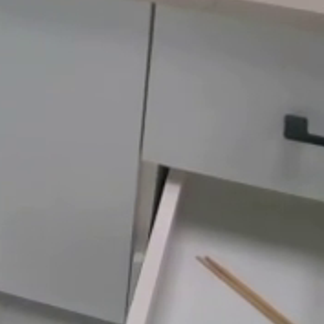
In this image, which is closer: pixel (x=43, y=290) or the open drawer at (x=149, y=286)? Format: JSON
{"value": "open drawer at (x=149, y=286)"}

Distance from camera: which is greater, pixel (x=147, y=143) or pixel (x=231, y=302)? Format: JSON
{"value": "pixel (x=231, y=302)"}

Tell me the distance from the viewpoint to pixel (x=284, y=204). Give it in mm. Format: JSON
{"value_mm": 844}

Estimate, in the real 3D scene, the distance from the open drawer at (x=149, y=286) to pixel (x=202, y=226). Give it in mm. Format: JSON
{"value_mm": 181}

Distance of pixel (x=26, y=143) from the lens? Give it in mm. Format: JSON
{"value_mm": 661}

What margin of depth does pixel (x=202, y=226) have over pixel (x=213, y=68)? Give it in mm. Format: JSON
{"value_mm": 284}

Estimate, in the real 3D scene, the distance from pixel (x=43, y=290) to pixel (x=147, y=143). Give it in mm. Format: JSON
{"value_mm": 426}

